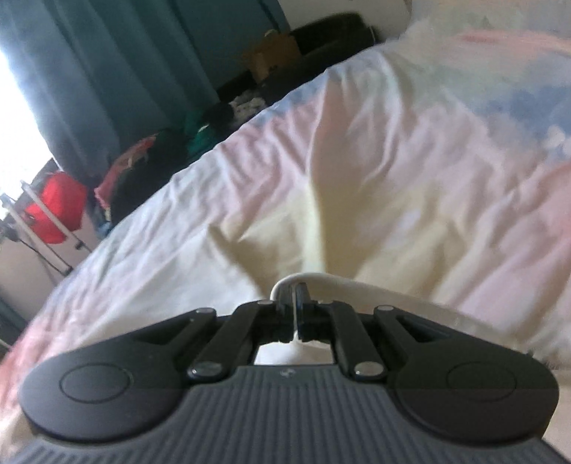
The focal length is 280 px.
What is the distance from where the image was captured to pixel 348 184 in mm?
300

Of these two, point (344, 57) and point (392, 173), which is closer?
point (392, 173)

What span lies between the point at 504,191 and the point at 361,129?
0.219 meters

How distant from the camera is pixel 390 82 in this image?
0.426 meters

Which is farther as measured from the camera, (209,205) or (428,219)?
(209,205)

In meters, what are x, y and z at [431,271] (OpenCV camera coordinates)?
(0.118, 0.032, 0.201)

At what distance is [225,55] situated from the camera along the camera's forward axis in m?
1.297

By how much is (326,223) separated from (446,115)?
23.5 cm

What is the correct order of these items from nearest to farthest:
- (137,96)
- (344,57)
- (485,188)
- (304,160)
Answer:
(485,188), (304,160), (344,57), (137,96)

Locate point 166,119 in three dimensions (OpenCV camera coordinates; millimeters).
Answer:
(-635, -594, 1284)

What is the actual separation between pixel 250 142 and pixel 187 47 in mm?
1175

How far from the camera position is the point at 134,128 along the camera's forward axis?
47.72 inches

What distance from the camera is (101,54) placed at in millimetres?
950

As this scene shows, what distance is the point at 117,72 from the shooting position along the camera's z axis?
3.416 feet

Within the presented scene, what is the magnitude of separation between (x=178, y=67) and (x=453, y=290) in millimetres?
1537

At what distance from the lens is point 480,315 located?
158 millimetres

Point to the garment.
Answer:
(396, 296)

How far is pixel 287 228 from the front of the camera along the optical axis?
29.6 cm
